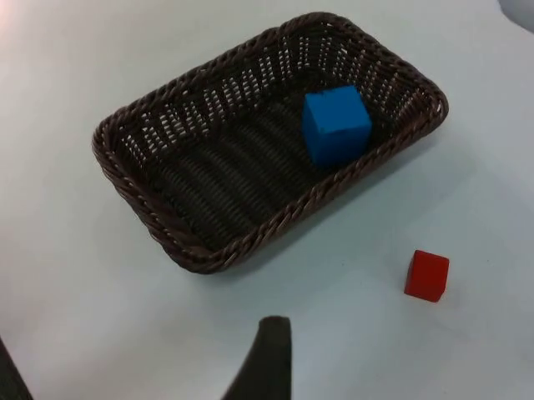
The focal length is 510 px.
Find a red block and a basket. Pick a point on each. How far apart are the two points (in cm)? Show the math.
Red block: pixel (429, 268), depth ≈ 41.7 cm
Basket: pixel (204, 156), depth ≈ 51.2 cm
Gap across the image ≈ 22.1 cm
Depth gap = 51.2 − 41.7 = 9.5 cm
Distance = √(gap across the image² + depth gap²) = √(22.1² + 9.5²) = 24.1 cm
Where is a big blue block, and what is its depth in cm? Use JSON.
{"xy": [336, 121], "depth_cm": 45.7}
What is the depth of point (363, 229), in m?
0.472
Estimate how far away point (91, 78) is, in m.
0.586
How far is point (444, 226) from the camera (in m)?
0.474
